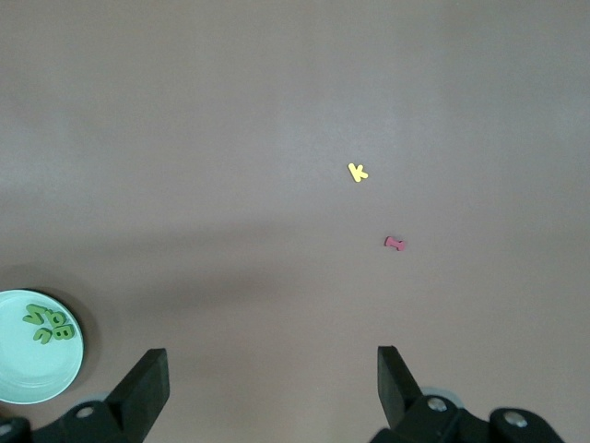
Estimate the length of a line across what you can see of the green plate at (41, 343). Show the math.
Physical span ~ 18.5 cm
Edges: (41, 293), (41, 401)
Span in the image = 401 - 293 = 108 px
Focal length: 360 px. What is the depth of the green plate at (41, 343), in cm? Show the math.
Distance from the camera = focal length * physical span / span in the image = 360 * 18.5 / 108 = 61.7 cm
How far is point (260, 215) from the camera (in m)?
0.600
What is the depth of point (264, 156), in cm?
58.9
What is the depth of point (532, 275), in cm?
62.6
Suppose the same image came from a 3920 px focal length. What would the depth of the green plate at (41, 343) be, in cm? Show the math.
Distance from the camera = focal length * physical span / span in the image = 3920 * 18.5 / 108 = 671.5 cm
